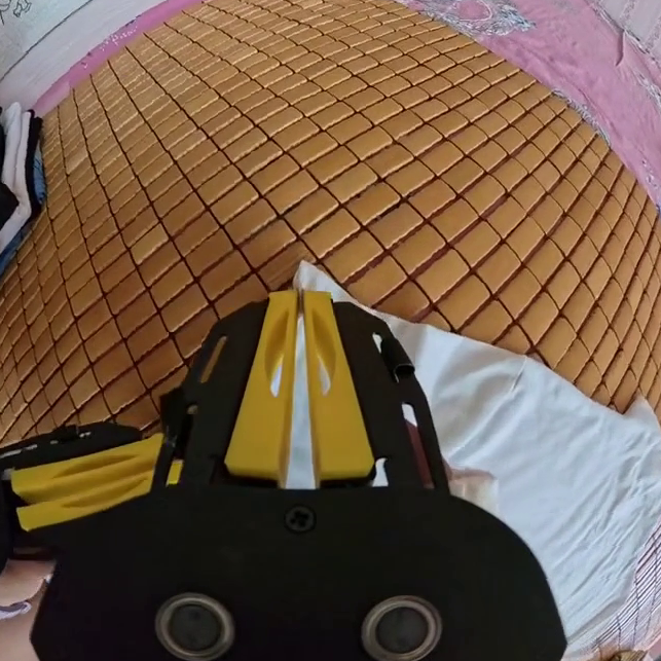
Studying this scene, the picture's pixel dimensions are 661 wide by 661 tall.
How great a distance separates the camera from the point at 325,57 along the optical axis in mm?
210

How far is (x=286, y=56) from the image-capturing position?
0.691ft

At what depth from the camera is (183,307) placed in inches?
7.22

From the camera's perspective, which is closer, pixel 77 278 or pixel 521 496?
pixel 521 496

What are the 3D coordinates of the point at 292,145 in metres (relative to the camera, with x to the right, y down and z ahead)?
(-0.028, -0.145, 0.196)

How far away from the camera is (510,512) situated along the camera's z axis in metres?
0.158

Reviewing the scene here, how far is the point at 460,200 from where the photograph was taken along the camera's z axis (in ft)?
0.612

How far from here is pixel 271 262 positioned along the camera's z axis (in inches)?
7.28

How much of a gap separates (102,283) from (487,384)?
11.45 inches

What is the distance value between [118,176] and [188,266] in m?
0.139

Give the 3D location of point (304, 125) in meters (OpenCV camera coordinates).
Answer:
(-0.018, -0.167, 0.198)

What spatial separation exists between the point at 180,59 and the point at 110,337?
0.340 metres

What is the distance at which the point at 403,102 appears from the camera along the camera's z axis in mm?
199

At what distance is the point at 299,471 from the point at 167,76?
0.418 metres

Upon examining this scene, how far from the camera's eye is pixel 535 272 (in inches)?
7.05

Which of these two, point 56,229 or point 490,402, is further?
point 56,229

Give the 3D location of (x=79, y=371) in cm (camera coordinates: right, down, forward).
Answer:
(-20.2, 4.1, 17.9)

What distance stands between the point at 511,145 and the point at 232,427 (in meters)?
0.288

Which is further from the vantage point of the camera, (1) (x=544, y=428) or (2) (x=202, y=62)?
(2) (x=202, y=62)

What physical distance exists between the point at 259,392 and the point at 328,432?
0.85 inches

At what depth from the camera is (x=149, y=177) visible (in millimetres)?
198
